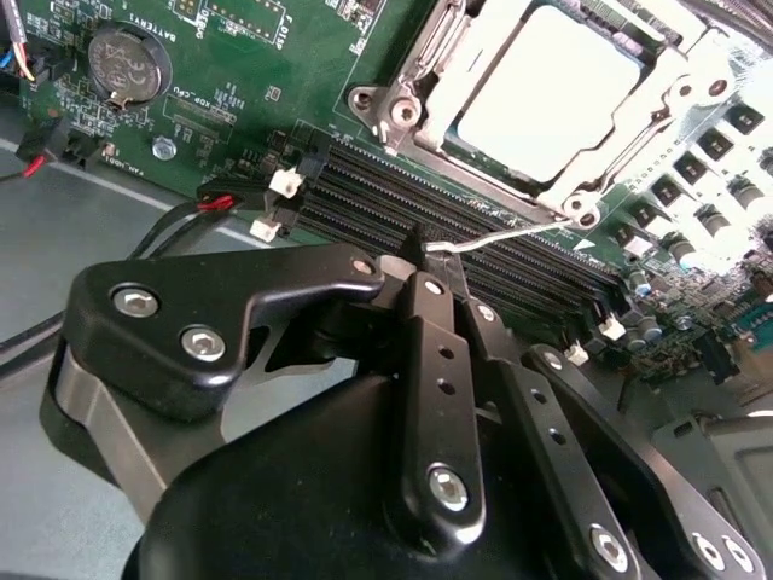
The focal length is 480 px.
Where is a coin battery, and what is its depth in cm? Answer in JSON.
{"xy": [127, 62], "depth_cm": 13.6}
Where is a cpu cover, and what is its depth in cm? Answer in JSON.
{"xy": [441, 73], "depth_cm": 13.6}
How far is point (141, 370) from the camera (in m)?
0.067
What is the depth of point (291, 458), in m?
0.065
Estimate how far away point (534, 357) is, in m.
0.117
